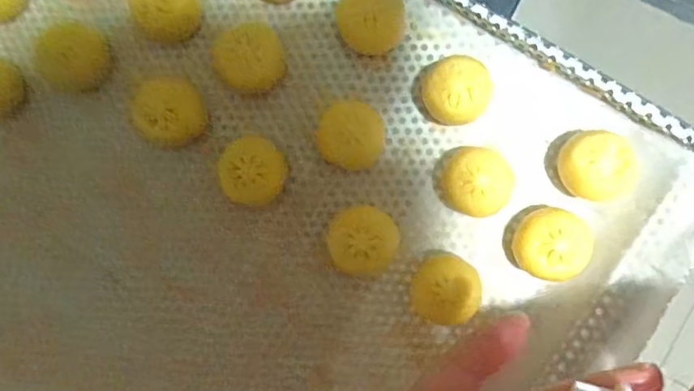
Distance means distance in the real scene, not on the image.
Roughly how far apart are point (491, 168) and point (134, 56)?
163mm

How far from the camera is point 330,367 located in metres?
0.24

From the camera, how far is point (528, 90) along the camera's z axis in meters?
0.23

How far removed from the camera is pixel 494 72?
0.23m

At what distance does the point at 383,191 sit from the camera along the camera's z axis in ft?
0.79

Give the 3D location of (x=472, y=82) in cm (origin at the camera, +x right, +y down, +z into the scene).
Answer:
(4.8, -4.3, 21.1)

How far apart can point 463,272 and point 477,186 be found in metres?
0.03

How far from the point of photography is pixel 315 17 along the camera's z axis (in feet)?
0.80

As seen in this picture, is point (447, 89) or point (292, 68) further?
point (292, 68)

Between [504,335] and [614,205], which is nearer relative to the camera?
[504,335]

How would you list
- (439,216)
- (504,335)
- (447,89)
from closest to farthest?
(504,335) < (447,89) < (439,216)

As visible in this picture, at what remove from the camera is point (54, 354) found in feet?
0.86

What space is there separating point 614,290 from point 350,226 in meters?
0.11

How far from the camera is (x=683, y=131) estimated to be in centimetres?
21.5

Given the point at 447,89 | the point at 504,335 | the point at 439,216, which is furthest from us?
the point at 439,216

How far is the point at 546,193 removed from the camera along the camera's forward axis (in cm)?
23.3

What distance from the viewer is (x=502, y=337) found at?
0.555ft

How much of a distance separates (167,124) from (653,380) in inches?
7.59

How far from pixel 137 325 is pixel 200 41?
0.13 meters

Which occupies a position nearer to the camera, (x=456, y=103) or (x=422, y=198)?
(x=456, y=103)

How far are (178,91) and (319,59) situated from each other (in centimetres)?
6.1

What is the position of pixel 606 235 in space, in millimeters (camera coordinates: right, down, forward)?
(106, 16, 225)

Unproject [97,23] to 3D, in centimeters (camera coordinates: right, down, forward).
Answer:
(-11.3, -7.8, 25.1)
